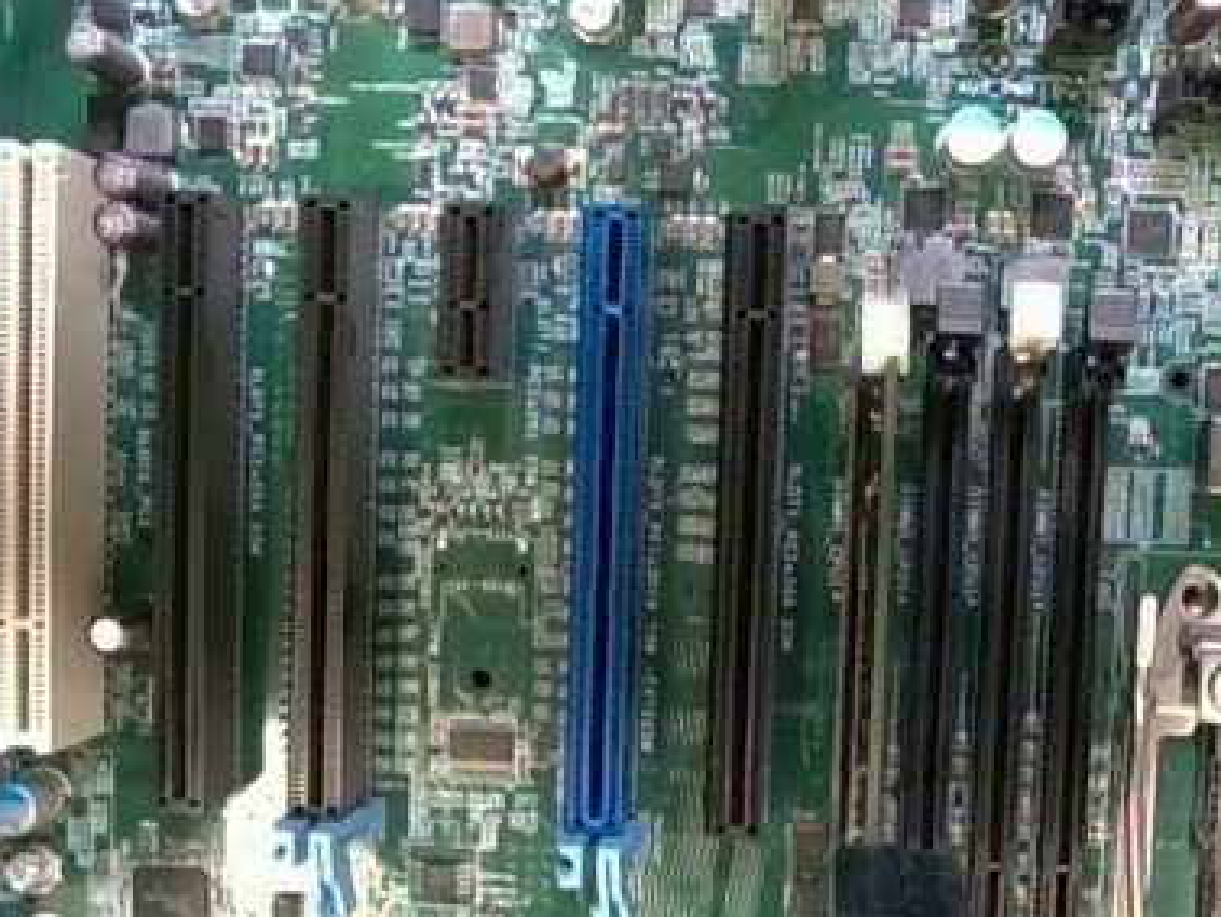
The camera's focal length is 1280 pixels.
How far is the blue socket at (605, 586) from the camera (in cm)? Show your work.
Actual span ≈ 9.0 cm
Edge pixels: (597, 841), (619, 206)
Apparent span = √((619 - 597)² + (841 - 206)²) = 635 px
Depth = focal length · actual span / apparent span = 1280 · 9.0 / 635 = 18.1 cm
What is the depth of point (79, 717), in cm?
18.2
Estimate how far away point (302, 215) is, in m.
0.180
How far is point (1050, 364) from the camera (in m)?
0.185
